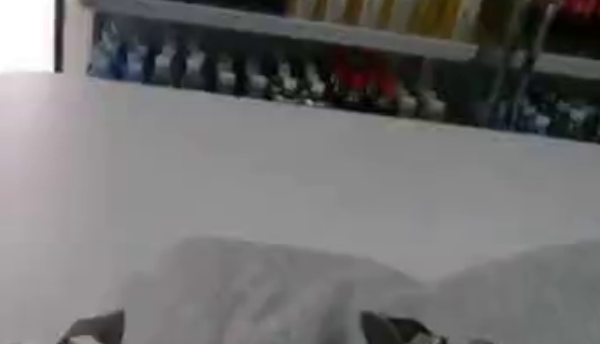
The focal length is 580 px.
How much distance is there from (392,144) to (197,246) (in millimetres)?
271

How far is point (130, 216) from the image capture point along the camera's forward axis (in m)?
0.343

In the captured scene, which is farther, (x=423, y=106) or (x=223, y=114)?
(x=423, y=106)

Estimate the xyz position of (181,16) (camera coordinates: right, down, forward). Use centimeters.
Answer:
(-25.8, -33.5, 123.2)

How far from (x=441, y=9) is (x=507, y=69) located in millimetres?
194

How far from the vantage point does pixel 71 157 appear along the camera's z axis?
392 millimetres

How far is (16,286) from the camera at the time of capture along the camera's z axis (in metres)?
0.265

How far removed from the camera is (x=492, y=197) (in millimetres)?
478

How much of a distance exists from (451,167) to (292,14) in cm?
86.5

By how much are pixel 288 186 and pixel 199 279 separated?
14.5 centimetres

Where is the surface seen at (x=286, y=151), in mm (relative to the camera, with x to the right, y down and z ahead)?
(-12, -16, 477)

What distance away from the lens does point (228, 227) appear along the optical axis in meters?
0.357

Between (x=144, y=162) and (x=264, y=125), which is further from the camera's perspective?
(x=264, y=125)

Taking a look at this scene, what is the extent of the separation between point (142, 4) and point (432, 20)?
0.642 m

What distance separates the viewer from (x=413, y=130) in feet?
1.915

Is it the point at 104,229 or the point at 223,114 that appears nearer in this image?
the point at 104,229

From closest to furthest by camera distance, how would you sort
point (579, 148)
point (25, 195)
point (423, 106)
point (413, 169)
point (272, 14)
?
point (25, 195) → point (413, 169) → point (579, 148) → point (272, 14) → point (423, 106)

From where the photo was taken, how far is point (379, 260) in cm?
35.6

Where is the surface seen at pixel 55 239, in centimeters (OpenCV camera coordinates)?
(-13.7, 3.8, 30.7)

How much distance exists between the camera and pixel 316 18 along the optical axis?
51.58 inches

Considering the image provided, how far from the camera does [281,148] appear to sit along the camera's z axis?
48.2 centimetres

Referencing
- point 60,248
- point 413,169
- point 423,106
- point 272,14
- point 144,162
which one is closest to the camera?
point 60,248

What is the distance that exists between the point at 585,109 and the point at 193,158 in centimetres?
137.2
